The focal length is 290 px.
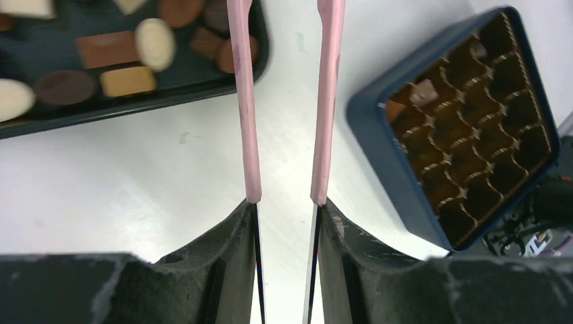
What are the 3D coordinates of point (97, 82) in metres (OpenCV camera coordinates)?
(-0.140, -0.058, 0.209)

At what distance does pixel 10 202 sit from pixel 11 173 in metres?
0.021

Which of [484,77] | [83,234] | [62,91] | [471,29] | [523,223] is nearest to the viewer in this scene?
[62,91]

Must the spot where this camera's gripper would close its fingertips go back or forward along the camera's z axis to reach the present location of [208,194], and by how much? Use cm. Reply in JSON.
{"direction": "forward", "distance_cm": 10.7}

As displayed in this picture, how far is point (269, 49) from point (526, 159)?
12.29 inches

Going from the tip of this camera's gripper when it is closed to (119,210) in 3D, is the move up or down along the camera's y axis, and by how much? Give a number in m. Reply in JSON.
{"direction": "down", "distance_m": 0.020}

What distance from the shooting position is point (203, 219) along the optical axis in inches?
10.11

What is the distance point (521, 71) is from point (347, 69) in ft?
0.590

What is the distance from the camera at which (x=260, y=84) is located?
0.260 m

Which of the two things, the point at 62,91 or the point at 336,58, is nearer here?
the point at 336,58

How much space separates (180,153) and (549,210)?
0.436 meters

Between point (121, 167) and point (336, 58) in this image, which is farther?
point (121, 167)

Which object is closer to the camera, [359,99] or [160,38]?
[160,38]

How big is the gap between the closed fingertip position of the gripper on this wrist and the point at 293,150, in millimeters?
132

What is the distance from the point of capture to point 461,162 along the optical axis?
11.66 inches

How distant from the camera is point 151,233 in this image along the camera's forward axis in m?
0.244

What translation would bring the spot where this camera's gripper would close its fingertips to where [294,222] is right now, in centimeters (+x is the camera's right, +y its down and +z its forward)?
(0.5, 4.0, 13.7)

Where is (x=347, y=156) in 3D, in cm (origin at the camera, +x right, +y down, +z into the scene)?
(5.7, -0.7, 29.7)

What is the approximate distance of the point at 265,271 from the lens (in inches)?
11.11

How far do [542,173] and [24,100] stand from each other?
473mm

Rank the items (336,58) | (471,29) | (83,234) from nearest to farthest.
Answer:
(336,58) < (83,234) < (471,29)

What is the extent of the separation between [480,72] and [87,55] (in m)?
0.338

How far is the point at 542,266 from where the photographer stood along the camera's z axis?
34 millimetres

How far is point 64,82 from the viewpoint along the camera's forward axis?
0.650 ft

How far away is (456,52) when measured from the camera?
27.5 cm

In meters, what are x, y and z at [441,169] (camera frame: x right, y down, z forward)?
(0.148, 0.006, 0.287)

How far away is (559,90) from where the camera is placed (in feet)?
1.295
